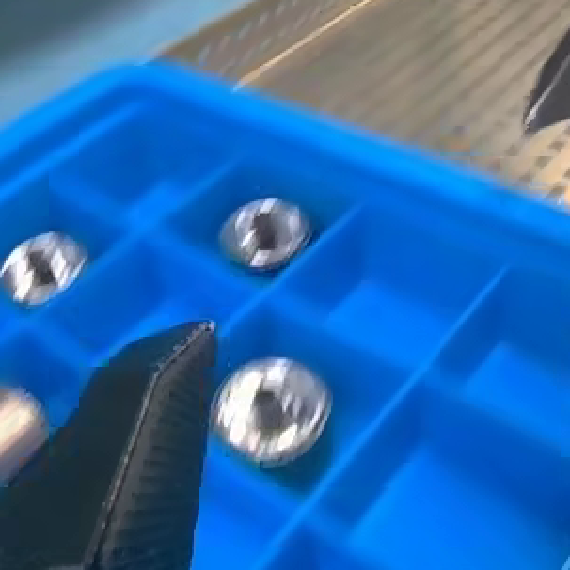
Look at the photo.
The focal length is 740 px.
Operator: narrower than 8 cm, the roller?
Robot: yep
Operator: In this picture, how far from the camera is the roller (cm)? Round it.
Robot: 21 cm
